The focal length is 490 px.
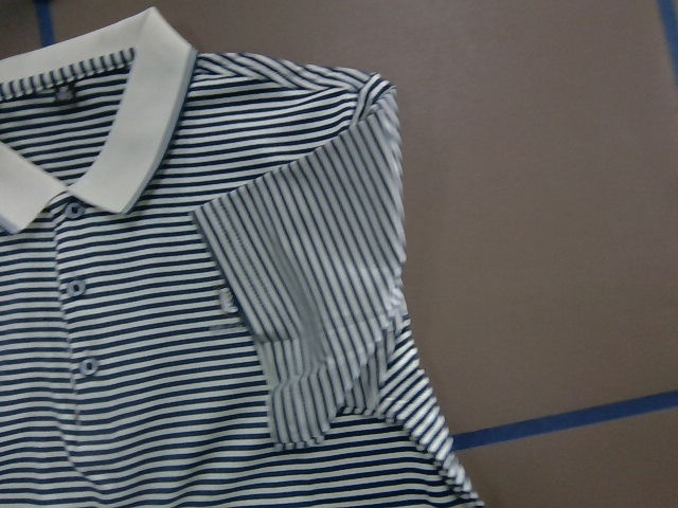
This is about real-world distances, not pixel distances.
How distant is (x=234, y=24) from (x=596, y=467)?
35.9 centimetres

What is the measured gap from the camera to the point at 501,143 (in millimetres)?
310

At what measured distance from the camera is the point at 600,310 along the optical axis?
0.980ft

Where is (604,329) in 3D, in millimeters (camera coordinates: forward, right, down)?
(298, 161, 47)

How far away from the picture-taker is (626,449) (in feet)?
0.958

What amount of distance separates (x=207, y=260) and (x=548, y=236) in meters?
0.213

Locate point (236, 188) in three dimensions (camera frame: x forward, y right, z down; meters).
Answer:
(0.312, -0.066, -0.041)

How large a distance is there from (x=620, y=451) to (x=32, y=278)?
379mm

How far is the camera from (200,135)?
315mm

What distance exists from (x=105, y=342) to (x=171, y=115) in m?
0.149

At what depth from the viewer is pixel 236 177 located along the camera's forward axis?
0.314m

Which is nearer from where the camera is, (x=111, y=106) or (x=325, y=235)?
(x=325, y=235)

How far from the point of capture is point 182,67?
319mm

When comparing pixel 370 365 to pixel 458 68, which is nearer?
pixel 370 365

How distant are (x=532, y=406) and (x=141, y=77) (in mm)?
322

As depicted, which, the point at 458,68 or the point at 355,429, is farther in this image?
the point at 458,68

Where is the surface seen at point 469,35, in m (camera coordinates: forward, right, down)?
(0.316, 0.084, -0.140)

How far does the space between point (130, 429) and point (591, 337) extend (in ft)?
0.937

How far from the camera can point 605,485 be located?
0.291m

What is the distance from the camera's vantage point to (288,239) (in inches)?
11.82

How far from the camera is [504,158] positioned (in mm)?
309
